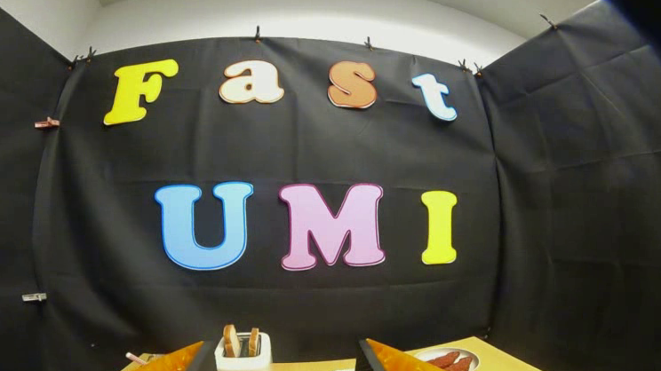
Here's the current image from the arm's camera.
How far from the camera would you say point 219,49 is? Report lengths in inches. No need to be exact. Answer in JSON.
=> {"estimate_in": 38}
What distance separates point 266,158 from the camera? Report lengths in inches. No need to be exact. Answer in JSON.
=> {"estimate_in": 36}
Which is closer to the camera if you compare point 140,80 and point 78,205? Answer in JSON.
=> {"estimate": "point 78,205"}
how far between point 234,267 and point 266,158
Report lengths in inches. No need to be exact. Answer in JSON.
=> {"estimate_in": 16}
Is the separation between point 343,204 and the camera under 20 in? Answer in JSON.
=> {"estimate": false}
